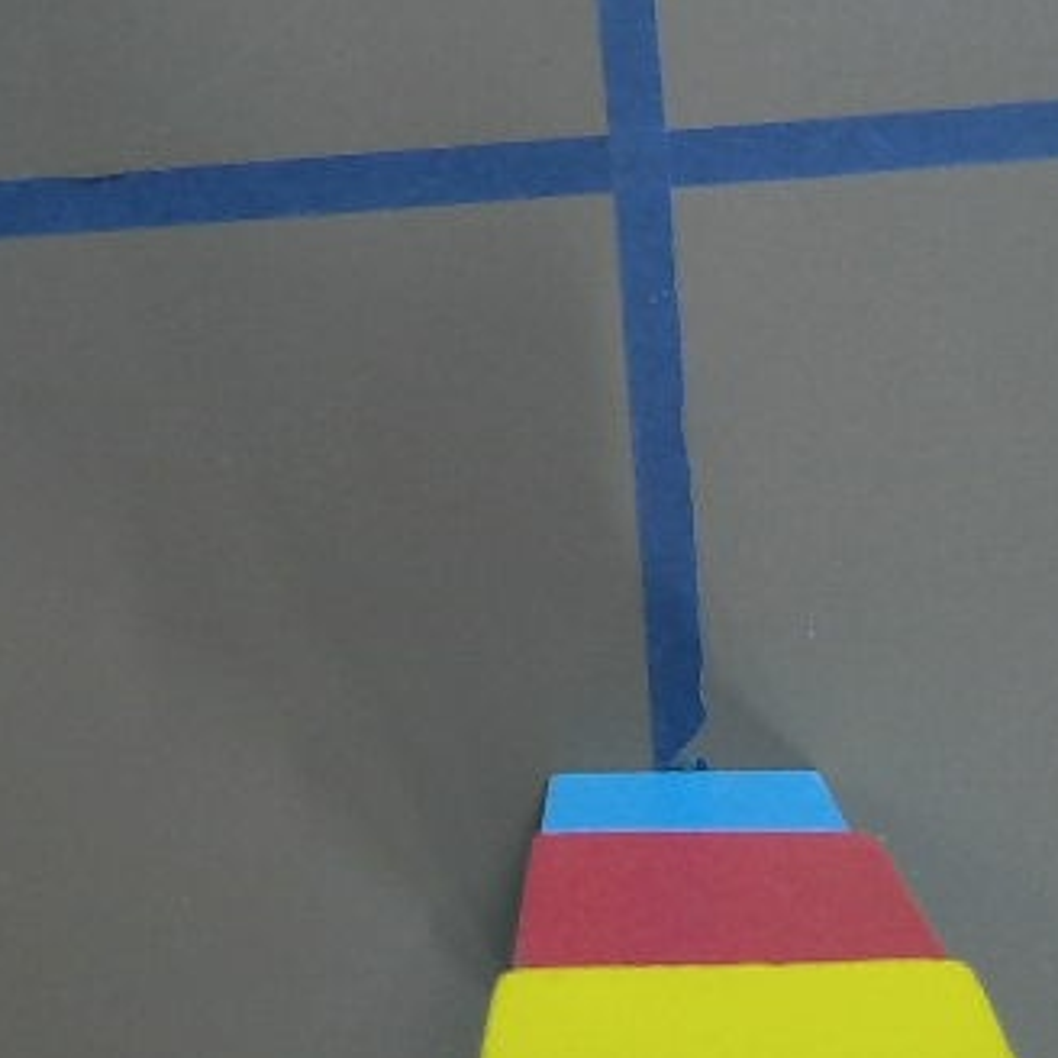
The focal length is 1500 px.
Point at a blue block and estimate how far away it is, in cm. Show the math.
Location: (588, 801)
Endpoints: (546, 803), (833, 800)
Span in pixels = √((833 − 546)² + (803 − 800)²) = 287 px
Actual span ≈ 4.7 cm
Depth = focal length × actual span ÷ span in pixels = 1500 × 4.7 ÷ 287 = 24.6 cm
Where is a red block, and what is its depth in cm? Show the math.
Location: (688, 898)
Endpoints: (523, 901), (910, 895)
Span in pixels = √((910 − 523)² + (901 − 895)²) = 387 px
Actual span ≈ 4.9 cm
Depth = focal length × actual span ÷ span in pixels = 1500 × 4.9 ÷ 387 = 19.0 cm
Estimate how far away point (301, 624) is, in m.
0.263
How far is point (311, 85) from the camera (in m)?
0.259
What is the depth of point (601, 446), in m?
0.262
